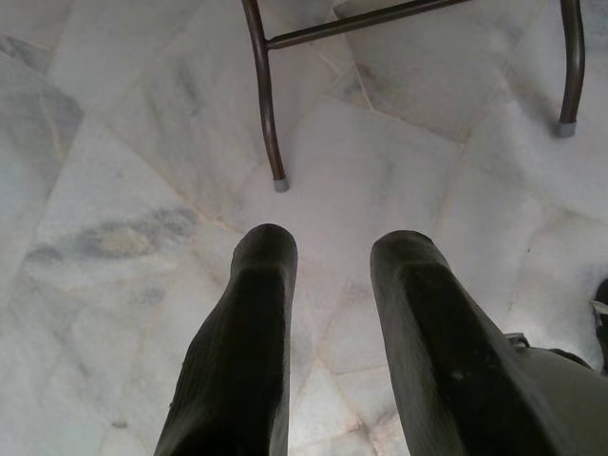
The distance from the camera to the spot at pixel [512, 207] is 0.616 m.
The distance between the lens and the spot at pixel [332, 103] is 0.689 m.
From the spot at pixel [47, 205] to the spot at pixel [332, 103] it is 0.584 m.
